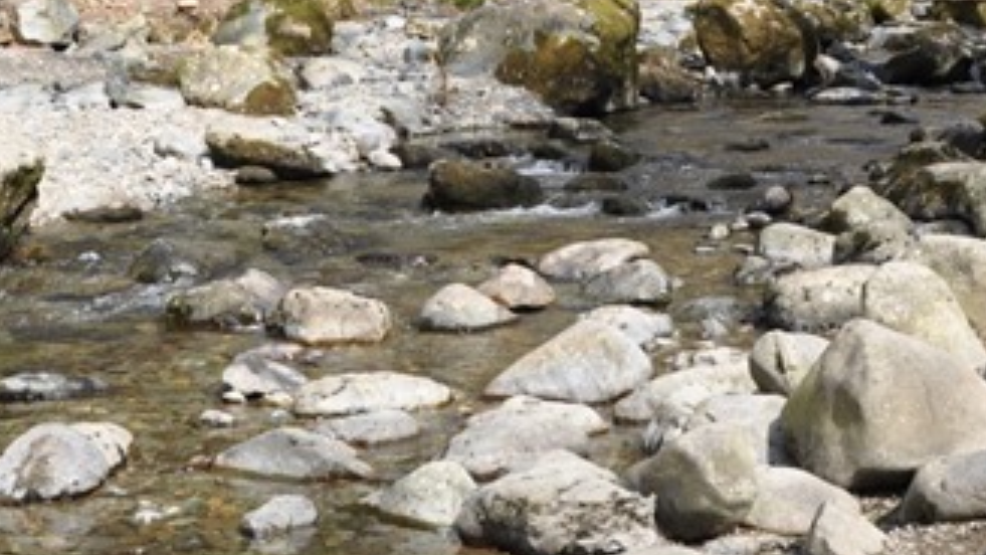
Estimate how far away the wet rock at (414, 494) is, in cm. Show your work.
Endpoints: (365, 499), (470, 498)
True span ≈ 34.4 cm
Span in pixels = √((470 - 365)² + (499 - 498)²) = 105 px
Focal length ≈ 1730 px
Distance from the camera = focal length · true span / span in pixels = 1730 · 34.4 / 105 = 566.8 cm
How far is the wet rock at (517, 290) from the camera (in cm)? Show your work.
Endpoints: (478, 289), (554, 289)
True span ≈ 37.4 cm
Span in pixels = 554 - 478 = 76 px
Distance from the camera = focal length · true span / span in pixels = 1730 · 37.4 / 76 = 851.3 cm
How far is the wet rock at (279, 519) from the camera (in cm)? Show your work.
Endpoints: (240, 525), (318, 509)
True span ≈ 25.3 cm
Span in pixels = √((318 - 240)² + (525 - 509)²) = 80 px
Distance from the camera = focal length · true span / span in pixels = 1730 · 25.3 / 80 = 547.1 cm
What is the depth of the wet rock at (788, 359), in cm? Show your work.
Endpoints: (750, 350), (825, 350)
True span ≈ 28.3 cm
Span in pixels = 825 - 750 = 75 px
Distance from the camera = focal length · true span / span in pixels = 1730 · 28.3 / 75 = 652.8 cm
